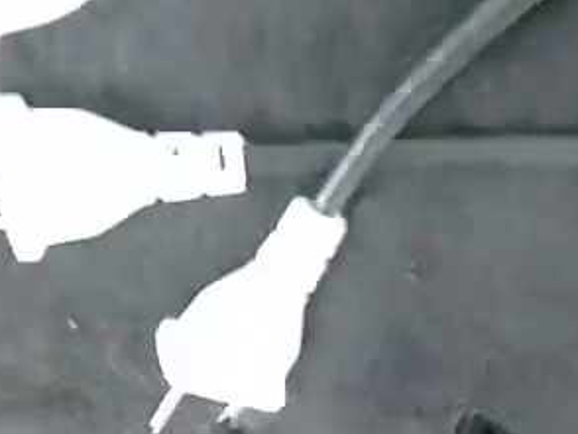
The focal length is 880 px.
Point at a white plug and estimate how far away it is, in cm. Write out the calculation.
Position in the image: (231, 348)
Endpoints: (194, 302), (301, 340)
Span in pixels = √((301 − 194)² + (340 − 302)²) = 114 px
Physical span ≈ 2.2 cm
Depth = focal length × physical span ÷ span in pixels = 880 × 2.2 ÷ 114 = 17.0 cm
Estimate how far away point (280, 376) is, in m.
0.175
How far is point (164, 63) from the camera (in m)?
0.137
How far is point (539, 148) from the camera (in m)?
0.146
